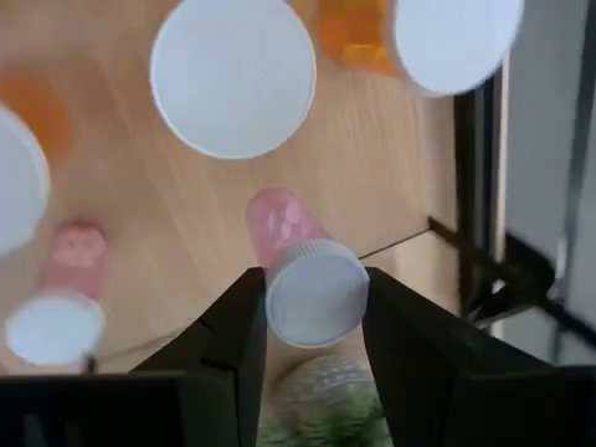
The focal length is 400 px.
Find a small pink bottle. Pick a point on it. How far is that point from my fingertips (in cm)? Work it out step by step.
Where the fingertips would meet: pixel (326, 291), depth: about 10.9 cm
Small pink bottle: pixel (318, 279), depth: about 9.3 cm
Forward = object depth - fingertip depth = 9.3 - 10.9 = -1.6 cm
Right of the fingertips: about -0.3 cm
Down from the fingertips: about -0.5 cm
Straight-line distance = sqrt(forward^2 + right^2 + down^2) = sqrt((-1.6)^2 + (-0.3)^2 + (-0.5)^2) = 1.7 cm
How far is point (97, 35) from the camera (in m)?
0.147
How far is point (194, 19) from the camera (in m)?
0.097
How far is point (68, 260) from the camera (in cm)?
17.6
